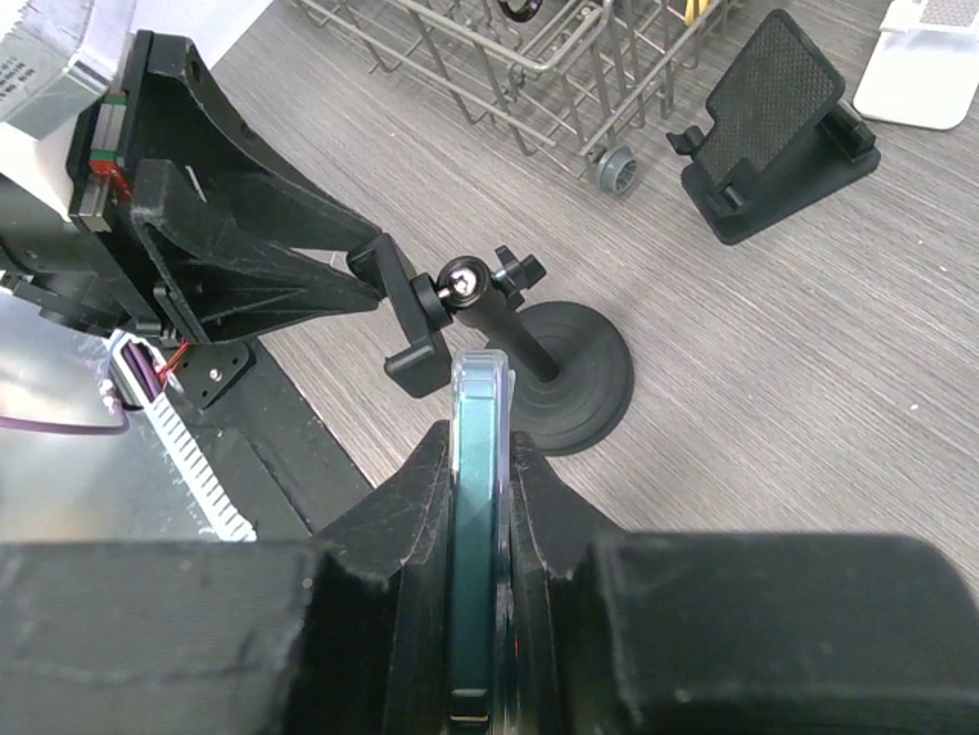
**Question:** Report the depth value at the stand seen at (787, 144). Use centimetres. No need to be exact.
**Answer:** 34 centimetres

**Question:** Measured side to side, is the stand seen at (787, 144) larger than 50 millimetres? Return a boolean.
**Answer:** true

